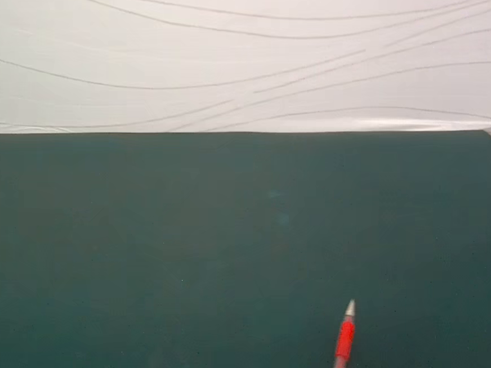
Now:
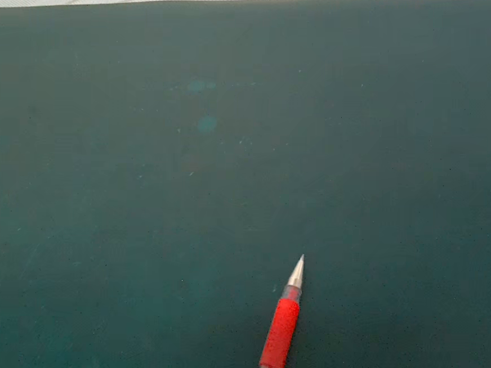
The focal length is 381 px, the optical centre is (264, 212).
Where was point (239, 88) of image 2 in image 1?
[299, 195]
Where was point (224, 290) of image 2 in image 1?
[308, 318]
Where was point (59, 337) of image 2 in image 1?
[218, 341]
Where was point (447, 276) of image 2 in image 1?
[435, 313]
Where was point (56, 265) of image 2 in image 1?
[206, 302]
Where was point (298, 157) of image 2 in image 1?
[342, 241]
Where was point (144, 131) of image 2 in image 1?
[243, 222]
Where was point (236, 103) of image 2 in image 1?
[298, 206]
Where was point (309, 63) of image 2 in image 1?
[342, 180]
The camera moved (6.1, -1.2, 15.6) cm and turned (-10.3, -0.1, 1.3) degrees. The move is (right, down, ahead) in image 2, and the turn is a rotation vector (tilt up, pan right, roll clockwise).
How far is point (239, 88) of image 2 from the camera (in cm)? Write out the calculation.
Match in image 1: (299, 195)
Lens distortion: small, but non-square pixels can throw off triangulation
Depth by eye ≈ 29.8 cm
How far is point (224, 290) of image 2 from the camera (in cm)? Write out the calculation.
Match in image 1: (308, 318)
Lens distortion: small, but non-square pixels can throw off triangulation
Depth by eye ≈ 19.5 cm
